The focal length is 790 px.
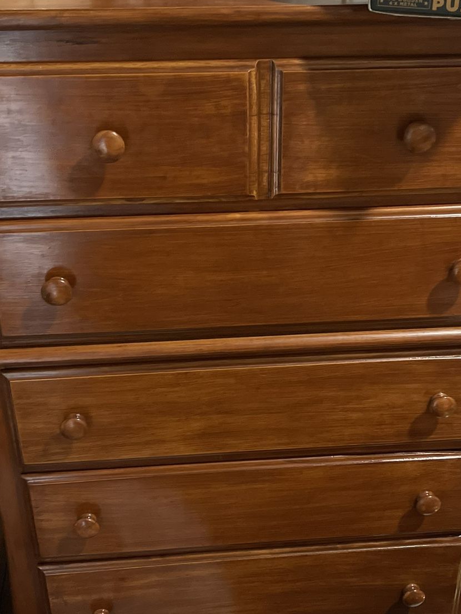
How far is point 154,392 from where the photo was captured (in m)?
1.24

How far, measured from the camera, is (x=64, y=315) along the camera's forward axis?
1163 millimetres

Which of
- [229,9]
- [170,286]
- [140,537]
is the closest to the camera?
[229,9]

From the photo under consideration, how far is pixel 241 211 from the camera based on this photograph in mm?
1117

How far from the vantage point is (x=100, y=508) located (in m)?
1.33

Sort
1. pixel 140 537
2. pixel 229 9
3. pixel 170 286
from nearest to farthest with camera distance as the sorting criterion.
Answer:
pixel 229 9 < pixel 170 286 < pixel 140 537

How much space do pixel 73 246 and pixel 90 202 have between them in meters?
0.07

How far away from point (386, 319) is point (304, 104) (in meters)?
0.36

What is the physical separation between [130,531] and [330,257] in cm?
59

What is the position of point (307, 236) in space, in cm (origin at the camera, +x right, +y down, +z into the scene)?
(11, -10, 113)

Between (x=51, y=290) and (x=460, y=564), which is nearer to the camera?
(x=51, y=290)

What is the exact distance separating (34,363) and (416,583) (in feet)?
2.66

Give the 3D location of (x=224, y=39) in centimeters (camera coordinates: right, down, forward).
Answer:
(-1, -34, 100)

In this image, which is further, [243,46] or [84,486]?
[84,486]

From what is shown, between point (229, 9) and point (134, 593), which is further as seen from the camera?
point (134, 593)

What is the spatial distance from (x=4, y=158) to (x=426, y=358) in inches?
27.6

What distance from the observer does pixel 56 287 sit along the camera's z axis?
3.63 ft

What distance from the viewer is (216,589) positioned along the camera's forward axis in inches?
56.1

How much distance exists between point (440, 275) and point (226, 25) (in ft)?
1.59

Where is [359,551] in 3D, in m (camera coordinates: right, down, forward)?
(0.23, 0.43, 1.42)

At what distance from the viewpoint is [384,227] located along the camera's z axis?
1139 mm

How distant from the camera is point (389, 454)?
1.34 meters

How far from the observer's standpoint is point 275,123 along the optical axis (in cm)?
106
